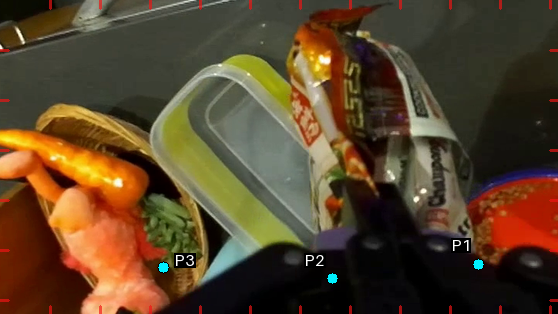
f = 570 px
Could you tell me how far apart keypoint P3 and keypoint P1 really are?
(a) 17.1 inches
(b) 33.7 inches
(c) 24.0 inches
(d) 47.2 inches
a
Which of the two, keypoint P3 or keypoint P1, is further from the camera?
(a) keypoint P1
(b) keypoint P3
b
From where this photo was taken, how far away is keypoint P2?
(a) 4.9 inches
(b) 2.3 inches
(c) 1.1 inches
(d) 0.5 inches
a
